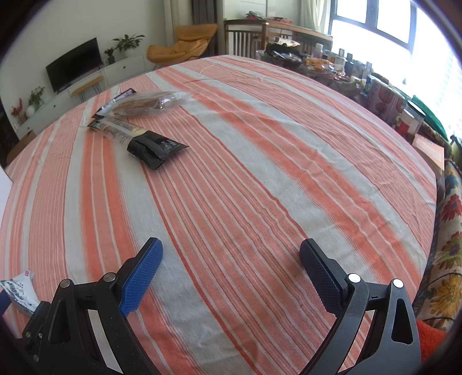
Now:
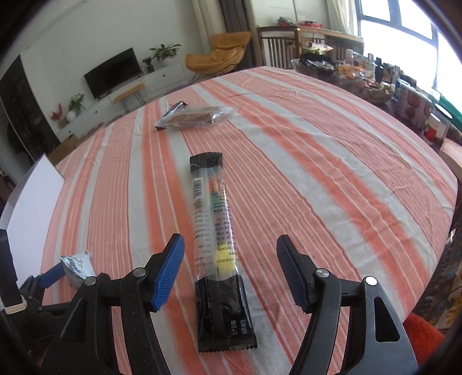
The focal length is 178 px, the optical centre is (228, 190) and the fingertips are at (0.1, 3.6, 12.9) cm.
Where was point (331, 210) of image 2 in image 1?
[311, 213]
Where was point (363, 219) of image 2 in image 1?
[350, 223]
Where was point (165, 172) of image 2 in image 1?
[103, 170]
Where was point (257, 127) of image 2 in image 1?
[214, 112]
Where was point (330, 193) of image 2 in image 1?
[308, 192]
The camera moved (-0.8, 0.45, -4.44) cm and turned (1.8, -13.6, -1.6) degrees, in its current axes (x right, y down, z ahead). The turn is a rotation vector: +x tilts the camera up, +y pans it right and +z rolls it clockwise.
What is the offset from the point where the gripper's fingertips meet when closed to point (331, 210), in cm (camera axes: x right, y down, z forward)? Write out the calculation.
In image 1: (311, 213)
Lens distortion: too large to triangulate
Depth ≈ 15.2 cm
Right of the camera ≈ 9.9 cm
Down from the camera ≈ 1.9 cm
From the fingertips = (right, down, depth) - fingertips = (9.9, 1.9, 15.2) - (0.1, 3.6, 12.9) = (9.8, -1.7, 2.3) cm
Would the fingertips close on that exact spot? no
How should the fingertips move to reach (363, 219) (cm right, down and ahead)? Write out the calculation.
In image 1: (350, 223)
Lens distortion: too large to triangulate
Depth ≈ 13.6 cm
Right of the camera ≈ 13.2 cm
Down from the camera ≈ 2.8 cm
From the fingertips = (right, down, depth) - fingertips = (13.2, 2.8, 13.6) - (0.1, 3.6, 12.9) = (13.1, -0.8, 0.7) cm
Would the fingertips close on that exact spot? no
